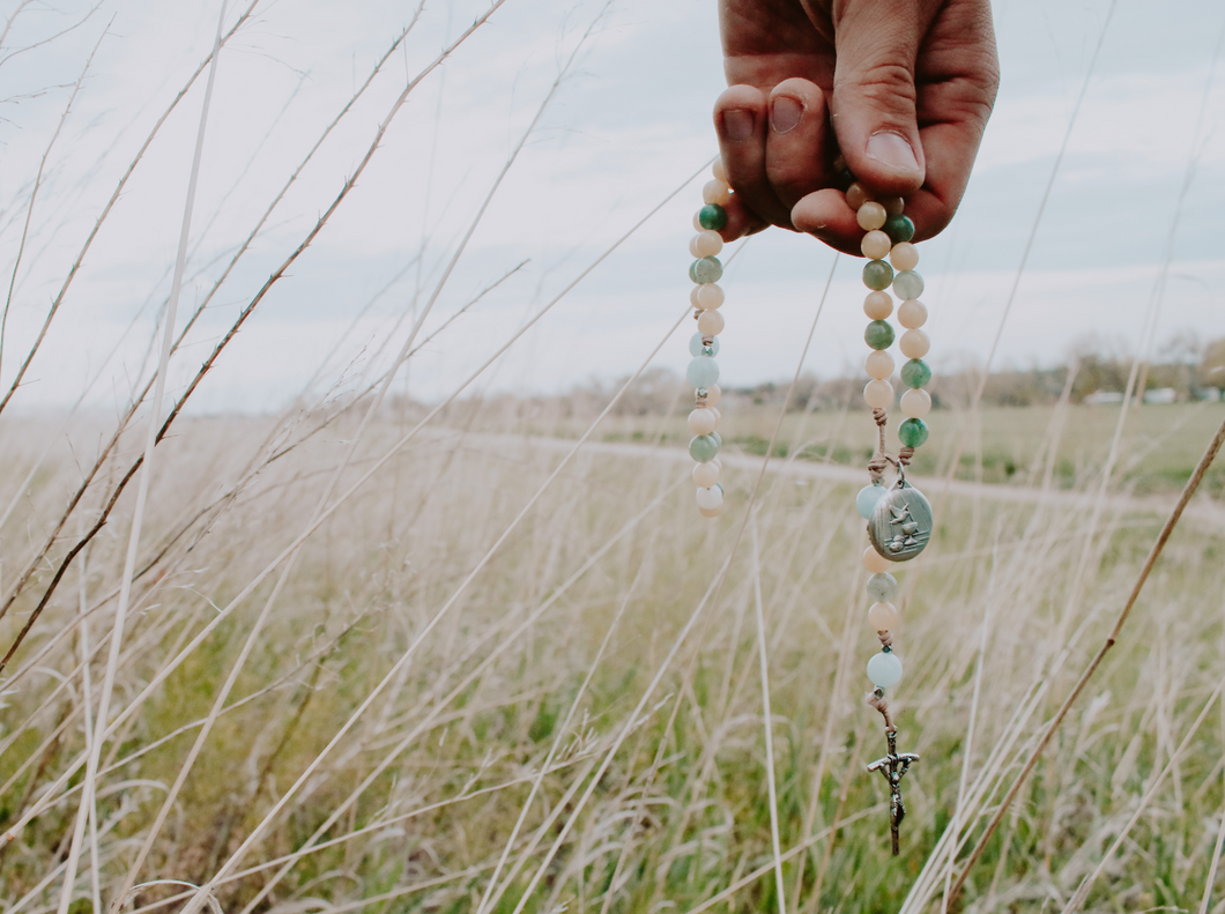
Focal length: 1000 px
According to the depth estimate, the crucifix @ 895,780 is 26.7cm from the camera.
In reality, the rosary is 7.2cm wide.
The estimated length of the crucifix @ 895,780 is 3.5cm.
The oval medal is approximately 1.6cm in width.
